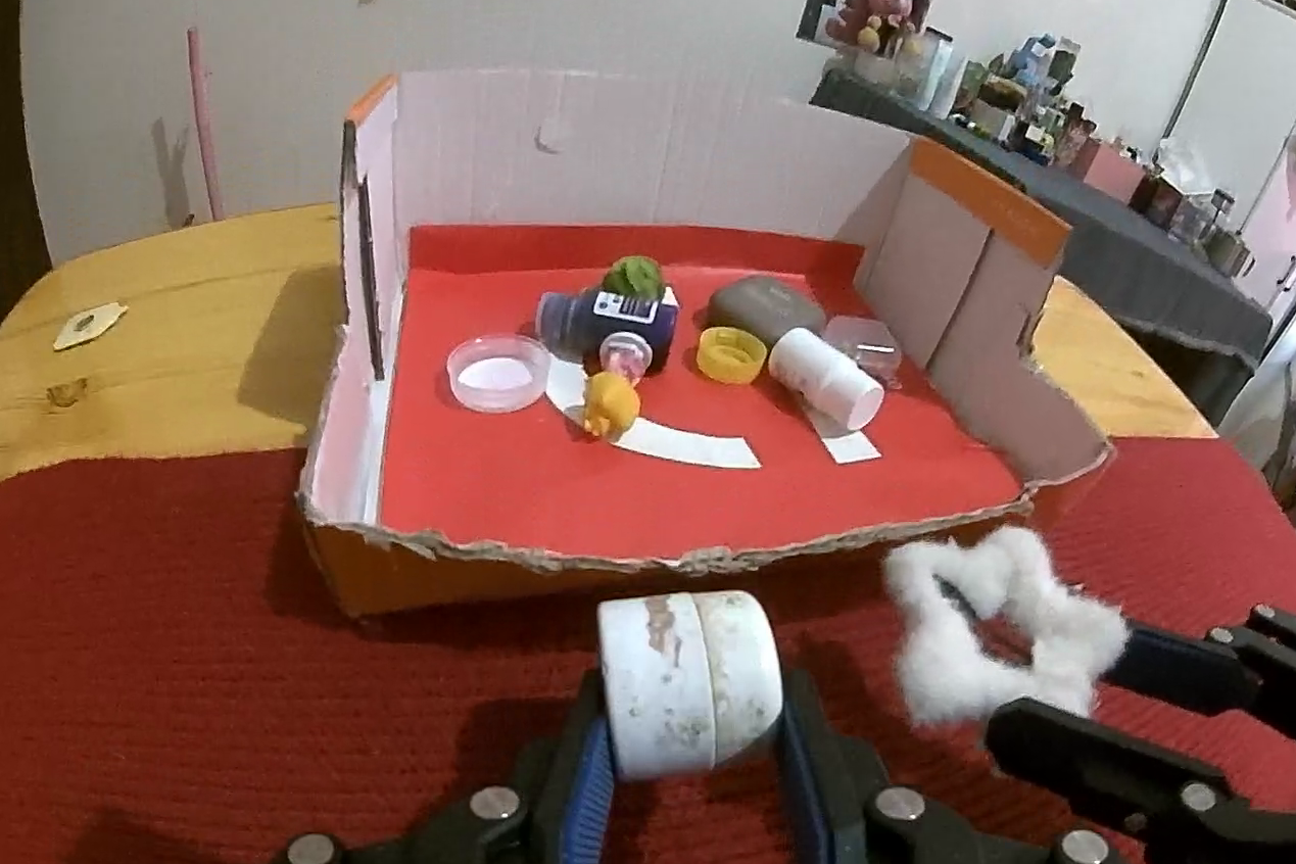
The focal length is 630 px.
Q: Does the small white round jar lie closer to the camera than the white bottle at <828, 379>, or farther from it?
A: closer
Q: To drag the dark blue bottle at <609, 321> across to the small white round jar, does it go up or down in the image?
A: down
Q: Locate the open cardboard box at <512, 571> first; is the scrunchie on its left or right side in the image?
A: right
